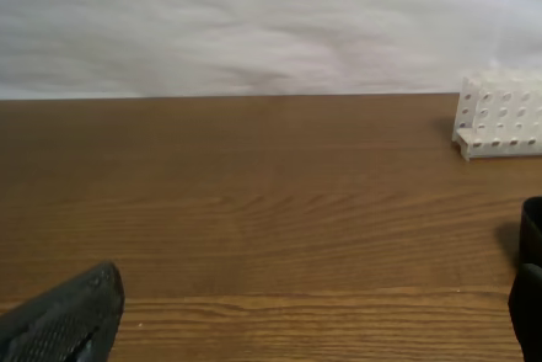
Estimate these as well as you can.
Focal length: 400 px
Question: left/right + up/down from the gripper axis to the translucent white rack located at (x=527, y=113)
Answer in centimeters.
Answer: right 23 centimeters / down 10 centimeters

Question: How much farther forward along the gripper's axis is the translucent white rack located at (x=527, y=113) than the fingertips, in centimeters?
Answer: around 35 centimeters

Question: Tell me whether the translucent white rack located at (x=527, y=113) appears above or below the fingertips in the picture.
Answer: above

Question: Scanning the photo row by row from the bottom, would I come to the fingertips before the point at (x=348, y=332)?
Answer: no

